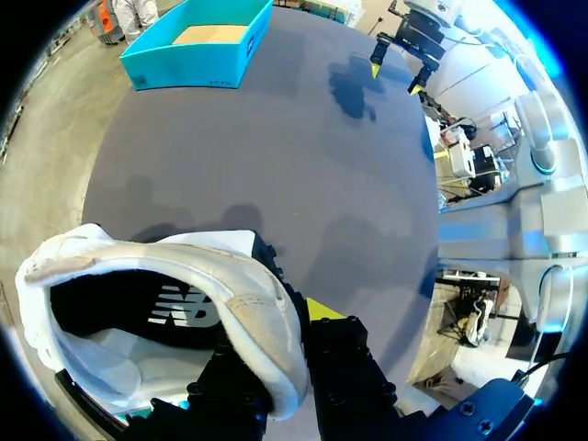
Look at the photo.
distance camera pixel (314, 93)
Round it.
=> 0.41 metres
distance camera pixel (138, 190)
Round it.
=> 0.30 metres
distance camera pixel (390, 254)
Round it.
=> 0.42 metres
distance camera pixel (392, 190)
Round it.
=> 0.44 metres
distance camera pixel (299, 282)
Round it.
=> 0.36 metres
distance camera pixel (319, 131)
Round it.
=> 0.40 metres
